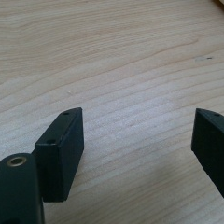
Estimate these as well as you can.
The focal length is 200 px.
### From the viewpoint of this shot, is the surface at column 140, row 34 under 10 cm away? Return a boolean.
false

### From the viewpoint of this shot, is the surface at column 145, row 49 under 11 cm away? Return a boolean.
false

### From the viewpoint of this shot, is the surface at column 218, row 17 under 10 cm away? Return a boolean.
false

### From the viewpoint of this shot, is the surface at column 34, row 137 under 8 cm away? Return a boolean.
false

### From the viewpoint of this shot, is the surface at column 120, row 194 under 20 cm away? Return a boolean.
true

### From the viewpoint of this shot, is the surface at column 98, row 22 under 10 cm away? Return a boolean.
false

